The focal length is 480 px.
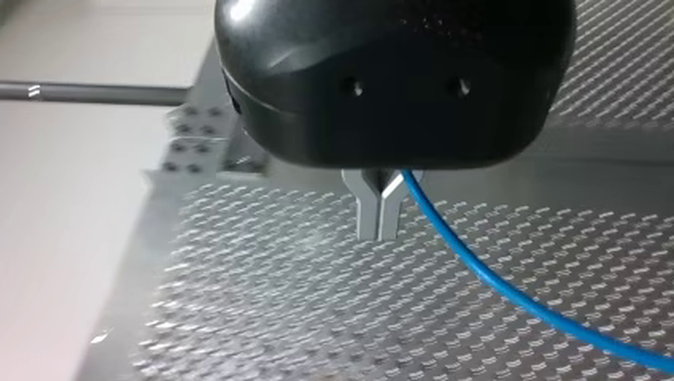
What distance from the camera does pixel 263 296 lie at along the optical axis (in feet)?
1.52

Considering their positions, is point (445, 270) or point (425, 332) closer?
point (425, 332)

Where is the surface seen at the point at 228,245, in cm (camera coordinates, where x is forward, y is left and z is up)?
(50.0, 11.8, -4.1)

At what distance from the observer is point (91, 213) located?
545 mm

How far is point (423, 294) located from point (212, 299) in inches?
7.96

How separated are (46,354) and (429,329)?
0.36 meters

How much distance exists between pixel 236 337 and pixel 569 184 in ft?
1.21

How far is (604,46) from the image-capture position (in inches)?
24.27

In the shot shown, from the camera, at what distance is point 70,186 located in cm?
57.1

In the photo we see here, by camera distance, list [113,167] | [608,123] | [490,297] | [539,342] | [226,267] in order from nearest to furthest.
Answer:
[539,342] → [490,297] → [226,267] → [608,123] → [113,167]

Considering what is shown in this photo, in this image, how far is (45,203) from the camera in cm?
56.0

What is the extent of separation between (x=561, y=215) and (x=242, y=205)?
0.33m

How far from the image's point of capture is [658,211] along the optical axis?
0.48 m

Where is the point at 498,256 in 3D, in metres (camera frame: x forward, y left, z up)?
(0.465, -0.150, -0.049)

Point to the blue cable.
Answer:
(493, 281)

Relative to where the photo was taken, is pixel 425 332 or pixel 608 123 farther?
pixel 608 123

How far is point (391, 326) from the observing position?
435mm

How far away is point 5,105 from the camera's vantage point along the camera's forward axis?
67.2cm
